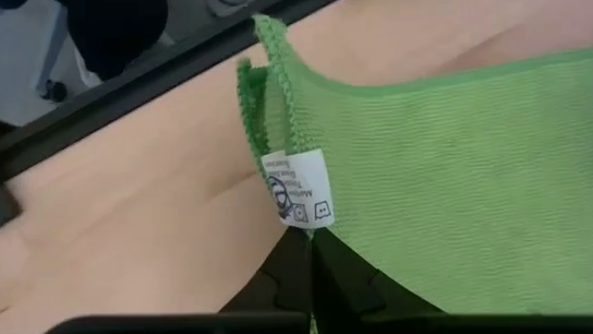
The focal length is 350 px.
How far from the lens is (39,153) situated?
0.156 meters

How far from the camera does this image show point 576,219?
0.560ft

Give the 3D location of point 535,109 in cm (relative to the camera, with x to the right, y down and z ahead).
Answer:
(11.5, -2.7, 17.7)

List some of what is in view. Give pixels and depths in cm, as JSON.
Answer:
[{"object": "tag", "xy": [299, 188], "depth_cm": 10.1}]

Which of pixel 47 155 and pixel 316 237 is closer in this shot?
pixel 316 237

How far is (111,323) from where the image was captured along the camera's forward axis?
33 millimetres

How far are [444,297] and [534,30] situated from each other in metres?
0.144

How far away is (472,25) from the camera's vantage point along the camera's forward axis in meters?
0.187

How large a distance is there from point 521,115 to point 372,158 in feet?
0.259

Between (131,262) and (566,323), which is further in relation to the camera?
(131,262)

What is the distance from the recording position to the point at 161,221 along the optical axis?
0.516 ft

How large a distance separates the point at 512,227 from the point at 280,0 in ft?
0.511

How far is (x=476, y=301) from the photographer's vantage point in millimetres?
159

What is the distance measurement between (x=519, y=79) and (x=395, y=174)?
0.261ft

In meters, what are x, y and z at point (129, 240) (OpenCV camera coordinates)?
(-0.075, 0.033, 0.155)

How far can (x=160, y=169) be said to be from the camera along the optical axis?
0.529ft

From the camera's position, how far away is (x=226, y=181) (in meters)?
0.163

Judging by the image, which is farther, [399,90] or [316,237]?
[399,90]
